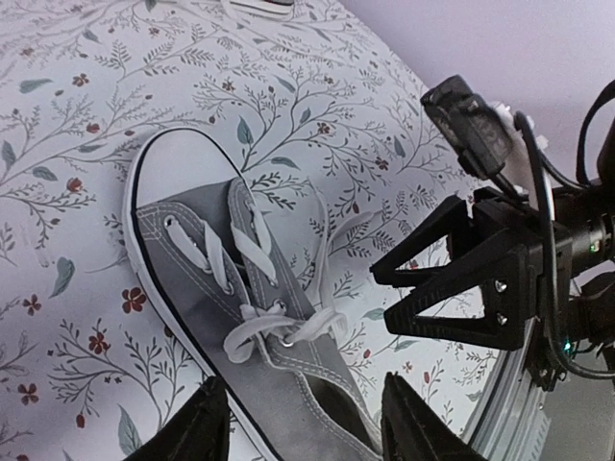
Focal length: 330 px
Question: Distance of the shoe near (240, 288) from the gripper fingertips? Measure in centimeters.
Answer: about 8.1 cm

